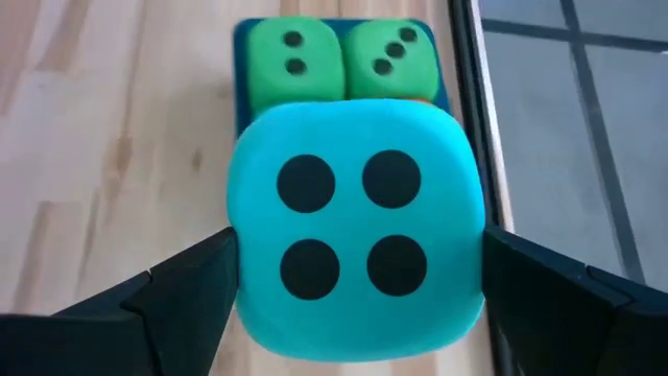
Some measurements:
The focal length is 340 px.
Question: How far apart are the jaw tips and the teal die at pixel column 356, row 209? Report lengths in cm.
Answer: 1.6 centimetres

